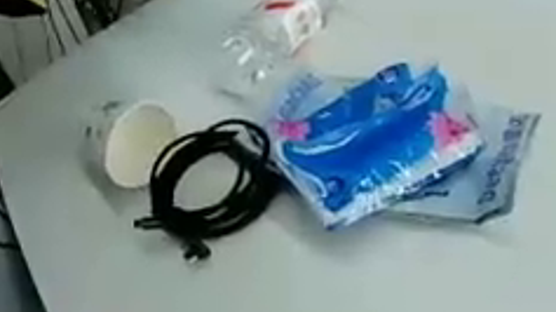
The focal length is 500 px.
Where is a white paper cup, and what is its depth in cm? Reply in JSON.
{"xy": [125, 137], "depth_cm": 36.5}
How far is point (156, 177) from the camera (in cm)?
37.3
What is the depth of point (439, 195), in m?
0.32
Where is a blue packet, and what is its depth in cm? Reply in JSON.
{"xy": [355, 144], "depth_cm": 33.4}
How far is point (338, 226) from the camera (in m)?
0.31
